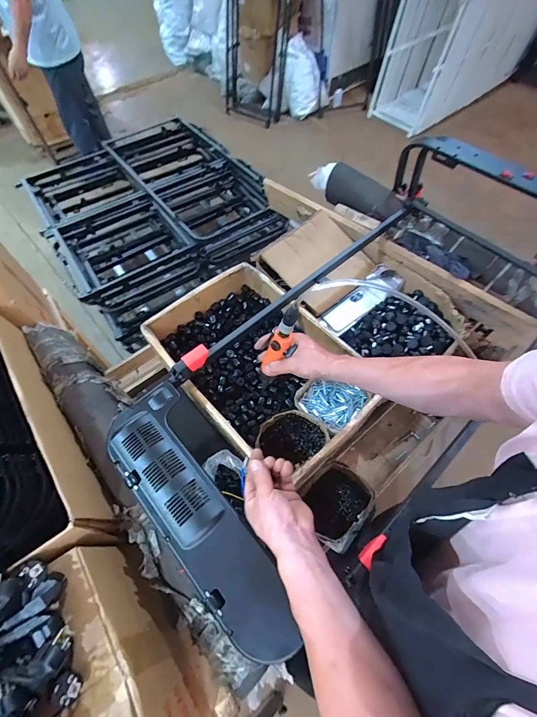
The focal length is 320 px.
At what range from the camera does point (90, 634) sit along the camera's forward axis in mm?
456

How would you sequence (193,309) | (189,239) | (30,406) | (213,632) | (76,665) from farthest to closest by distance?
(189,239), (193,309), (30,406), (213,632), (76,665)

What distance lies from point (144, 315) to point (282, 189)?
2.891 feet

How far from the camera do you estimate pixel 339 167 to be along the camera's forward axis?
1.067 metres

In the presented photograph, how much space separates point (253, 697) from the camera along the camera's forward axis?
478mm

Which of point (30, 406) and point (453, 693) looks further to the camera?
point (30, 406)

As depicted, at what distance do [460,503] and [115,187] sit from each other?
2.368 m

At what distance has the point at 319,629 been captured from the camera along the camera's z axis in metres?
0.367

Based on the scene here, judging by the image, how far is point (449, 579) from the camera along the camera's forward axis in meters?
0.308

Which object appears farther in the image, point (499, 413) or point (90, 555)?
point (90, 555)

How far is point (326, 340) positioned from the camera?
0.791 m

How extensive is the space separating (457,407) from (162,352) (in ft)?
1.985

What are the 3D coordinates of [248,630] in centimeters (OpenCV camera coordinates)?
(-2.9, 39.1, 46.7)

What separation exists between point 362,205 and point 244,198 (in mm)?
1101

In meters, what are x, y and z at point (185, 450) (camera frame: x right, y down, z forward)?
(-0.152, 0.167, 0.592)

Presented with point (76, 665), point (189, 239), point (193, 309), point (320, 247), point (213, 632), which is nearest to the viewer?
point (76, 665)

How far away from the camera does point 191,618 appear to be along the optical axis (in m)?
0.518

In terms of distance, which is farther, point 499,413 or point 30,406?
point 30,406

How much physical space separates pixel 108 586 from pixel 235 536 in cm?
21.1

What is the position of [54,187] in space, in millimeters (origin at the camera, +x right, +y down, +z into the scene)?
(-1226, -978, 1861)

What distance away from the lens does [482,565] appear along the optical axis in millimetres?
303

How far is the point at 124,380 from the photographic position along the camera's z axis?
0.962 metres

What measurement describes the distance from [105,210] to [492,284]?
5.736 feet
